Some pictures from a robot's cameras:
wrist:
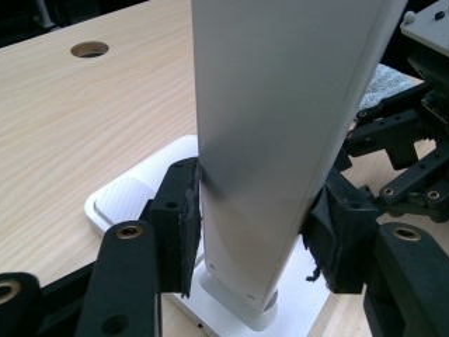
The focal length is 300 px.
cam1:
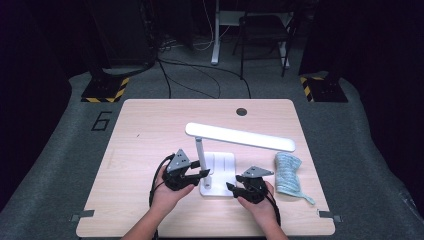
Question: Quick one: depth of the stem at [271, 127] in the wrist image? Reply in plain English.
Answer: That's 72 mm.

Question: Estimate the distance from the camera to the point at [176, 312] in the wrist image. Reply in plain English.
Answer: 186 mm, roughly.

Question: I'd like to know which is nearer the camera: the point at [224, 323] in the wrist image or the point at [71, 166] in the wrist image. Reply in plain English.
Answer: I'd say the point at [224, 323] in the wrist image.

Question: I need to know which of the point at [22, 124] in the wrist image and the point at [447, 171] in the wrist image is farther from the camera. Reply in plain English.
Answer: The point at [22, 124] in the wrist image is further.

